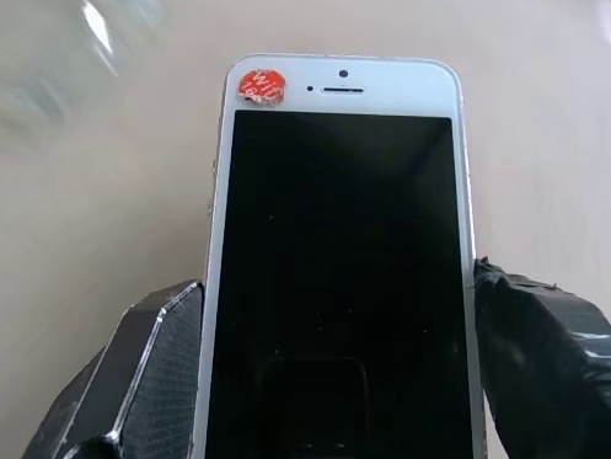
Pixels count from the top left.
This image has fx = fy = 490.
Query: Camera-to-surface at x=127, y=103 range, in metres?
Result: Approx. 0.150 meters.
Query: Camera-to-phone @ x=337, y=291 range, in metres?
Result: Approx. 0.098 meters.
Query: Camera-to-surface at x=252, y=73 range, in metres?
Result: Approx. 0.118 meters.
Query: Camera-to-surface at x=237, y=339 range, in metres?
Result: Approx. 0.094 meters.
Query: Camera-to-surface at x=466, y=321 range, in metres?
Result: Approx. 0.096 meters.
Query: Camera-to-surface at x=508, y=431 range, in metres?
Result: Approx. 0.084 meters.
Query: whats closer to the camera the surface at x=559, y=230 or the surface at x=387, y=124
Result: The surface at x=387, y=124.
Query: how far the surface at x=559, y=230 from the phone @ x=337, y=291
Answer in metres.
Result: Approx. 0.083 meters.
